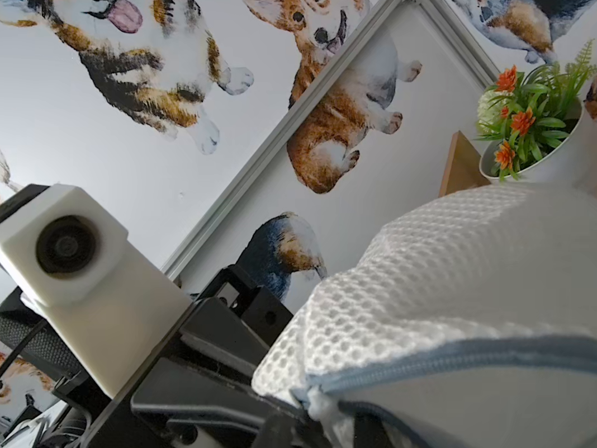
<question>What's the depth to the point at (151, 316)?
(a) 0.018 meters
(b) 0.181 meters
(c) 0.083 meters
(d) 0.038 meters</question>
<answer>b</answer>
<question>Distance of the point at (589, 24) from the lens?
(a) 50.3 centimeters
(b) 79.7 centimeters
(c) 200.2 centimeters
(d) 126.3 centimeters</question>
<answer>a</answer>
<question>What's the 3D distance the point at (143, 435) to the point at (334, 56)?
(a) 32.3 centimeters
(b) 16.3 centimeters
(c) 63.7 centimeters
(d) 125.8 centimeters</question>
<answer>c</answer>
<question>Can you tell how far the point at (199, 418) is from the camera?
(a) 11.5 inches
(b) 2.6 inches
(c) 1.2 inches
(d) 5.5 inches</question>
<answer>d</answer>
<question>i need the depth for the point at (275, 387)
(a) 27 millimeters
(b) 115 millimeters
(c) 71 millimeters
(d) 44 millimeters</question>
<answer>b</answer>
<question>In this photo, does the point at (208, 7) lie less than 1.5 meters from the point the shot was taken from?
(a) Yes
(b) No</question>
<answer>a</answer>
